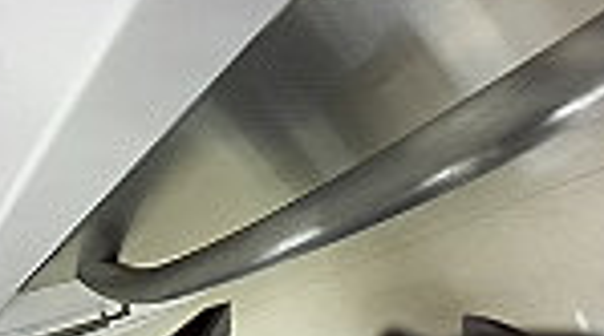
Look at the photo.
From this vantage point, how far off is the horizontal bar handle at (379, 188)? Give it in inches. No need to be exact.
Maybe 5 inches.
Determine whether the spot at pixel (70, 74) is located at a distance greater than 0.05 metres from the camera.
Yes.
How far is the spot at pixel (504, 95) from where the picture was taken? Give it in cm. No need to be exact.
Depth: 12 centimetres.
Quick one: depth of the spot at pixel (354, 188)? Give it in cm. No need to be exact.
About 14 centimetres.
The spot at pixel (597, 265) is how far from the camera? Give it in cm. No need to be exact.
It's about 71 centimetres away.
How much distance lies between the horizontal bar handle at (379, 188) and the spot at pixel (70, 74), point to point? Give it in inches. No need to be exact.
Just about 4 inches.
